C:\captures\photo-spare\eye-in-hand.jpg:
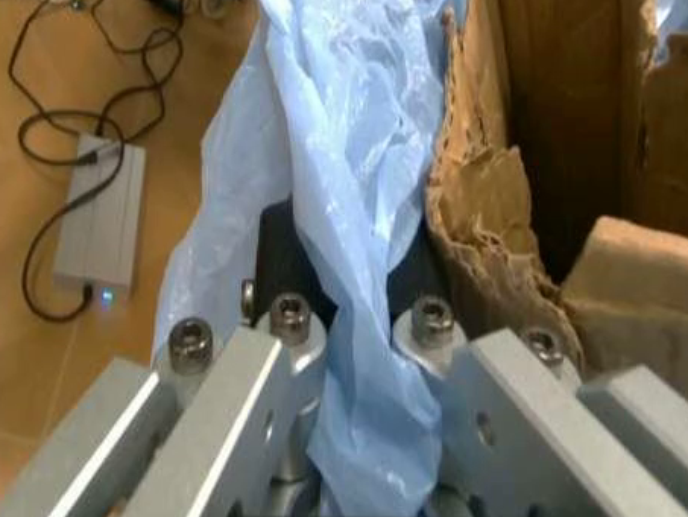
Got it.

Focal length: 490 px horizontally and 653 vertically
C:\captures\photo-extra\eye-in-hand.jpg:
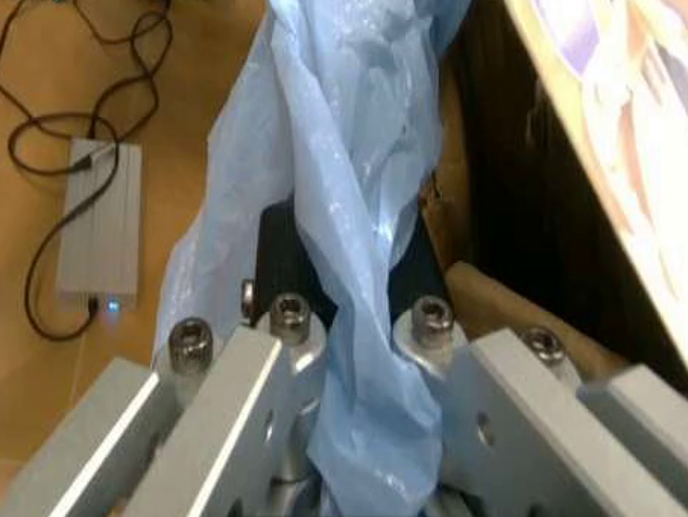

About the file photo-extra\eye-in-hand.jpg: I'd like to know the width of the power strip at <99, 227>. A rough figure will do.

129 mm

